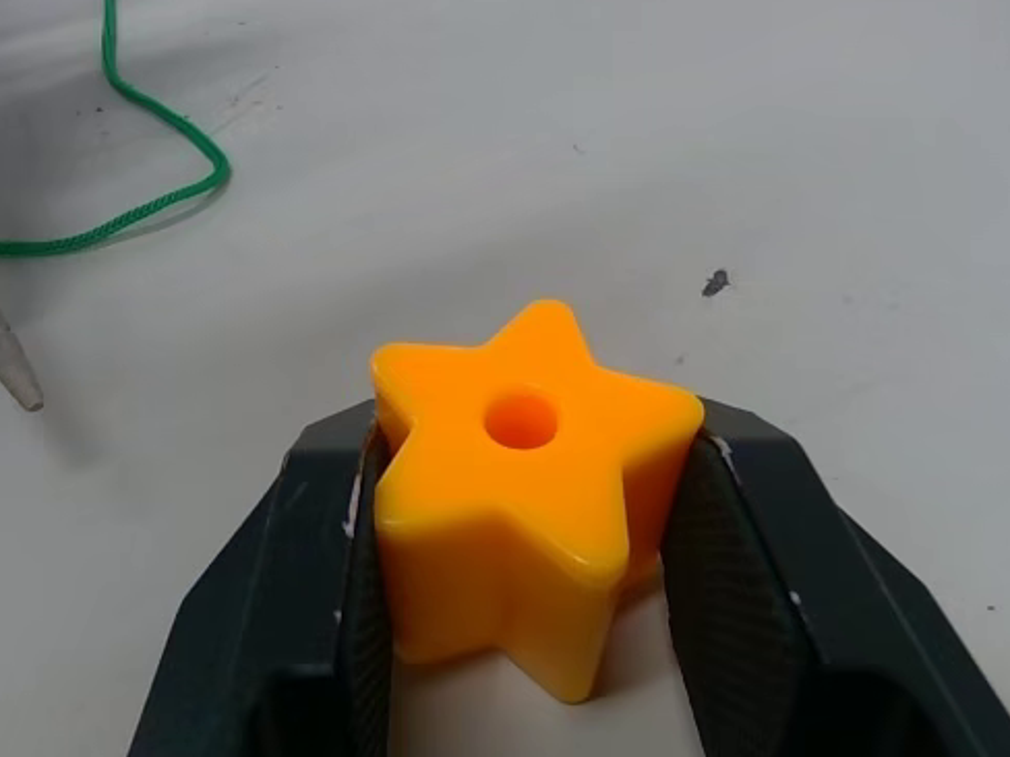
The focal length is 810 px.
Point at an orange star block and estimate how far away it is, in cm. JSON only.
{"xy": [528, 485], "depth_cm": 7.4}
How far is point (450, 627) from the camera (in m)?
0.083
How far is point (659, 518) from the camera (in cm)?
8.7
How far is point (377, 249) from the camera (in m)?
0.138
